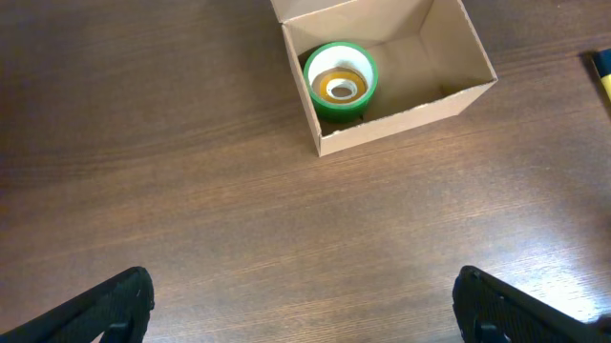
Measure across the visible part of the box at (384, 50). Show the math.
Physical size: about 19.7 cm
Edge pixels: (295, 78), (471, 24)
Size in the image = sqrt((471 - 295)^2 + (78 - 24)^2) = 184 px
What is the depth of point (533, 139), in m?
0.40
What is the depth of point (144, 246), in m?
0.41
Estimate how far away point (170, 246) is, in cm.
40.3
